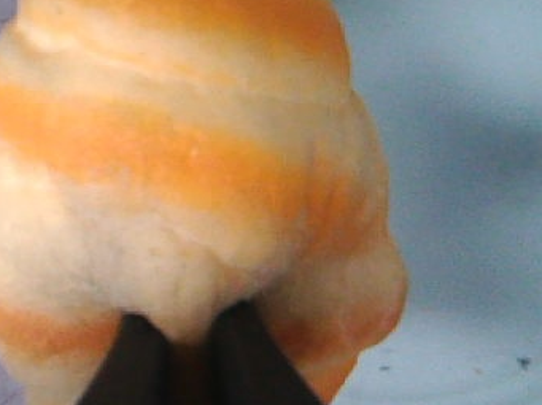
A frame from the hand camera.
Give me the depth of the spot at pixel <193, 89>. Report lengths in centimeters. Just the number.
10.2
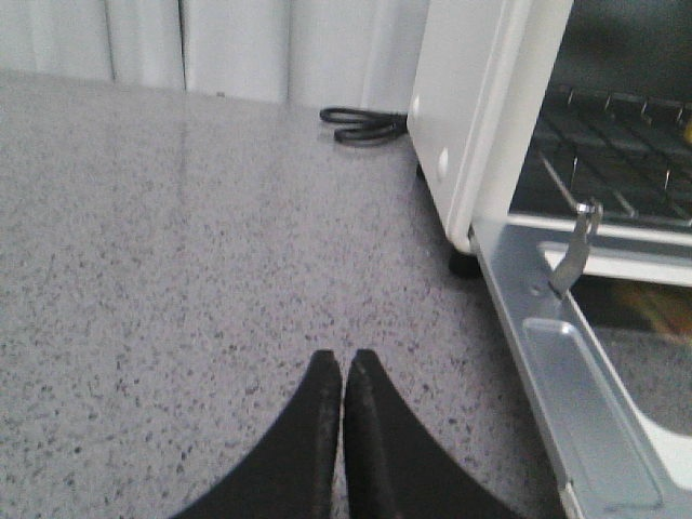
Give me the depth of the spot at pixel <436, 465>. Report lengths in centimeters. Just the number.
7.2
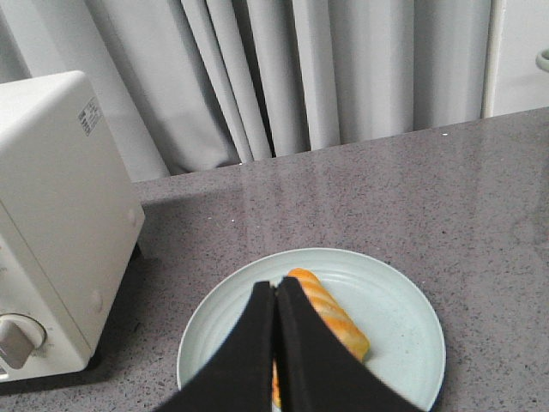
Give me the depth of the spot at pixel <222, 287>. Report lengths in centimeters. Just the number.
38.6
